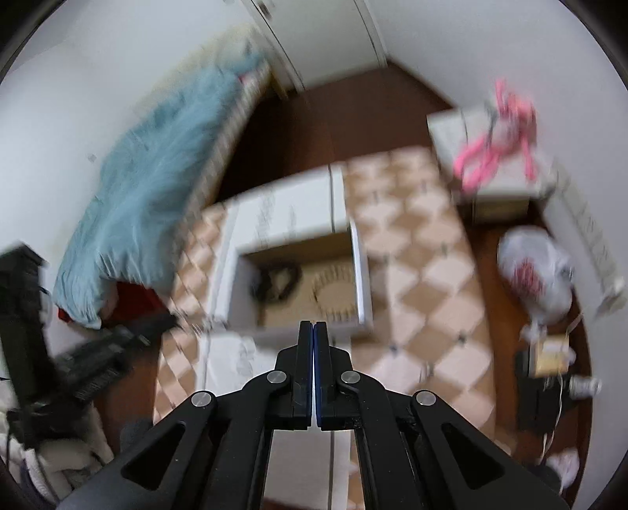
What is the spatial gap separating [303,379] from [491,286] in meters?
0.770

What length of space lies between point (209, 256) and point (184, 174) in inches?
13.25

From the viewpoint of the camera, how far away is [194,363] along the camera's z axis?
0.372 meters

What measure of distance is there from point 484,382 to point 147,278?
666mm

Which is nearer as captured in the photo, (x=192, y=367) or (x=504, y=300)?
(x=192, y=367)

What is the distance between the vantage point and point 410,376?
244 millimetres

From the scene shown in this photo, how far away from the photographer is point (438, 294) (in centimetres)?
27.2

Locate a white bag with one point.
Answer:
(538, 275)

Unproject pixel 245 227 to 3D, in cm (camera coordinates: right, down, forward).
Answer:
(-13.5, -8.1, 47.6)

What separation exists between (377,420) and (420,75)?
6.160 ft

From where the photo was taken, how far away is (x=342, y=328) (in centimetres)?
25.8

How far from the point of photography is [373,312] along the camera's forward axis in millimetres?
298

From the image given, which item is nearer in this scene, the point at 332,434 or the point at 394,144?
the point at 332,434

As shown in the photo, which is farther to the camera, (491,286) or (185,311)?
(491,286)

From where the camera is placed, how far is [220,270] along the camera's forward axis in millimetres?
450

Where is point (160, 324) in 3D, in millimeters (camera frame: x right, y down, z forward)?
(-122, 46, 163)

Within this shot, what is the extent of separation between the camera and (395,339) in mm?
271

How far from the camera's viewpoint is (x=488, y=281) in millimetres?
616
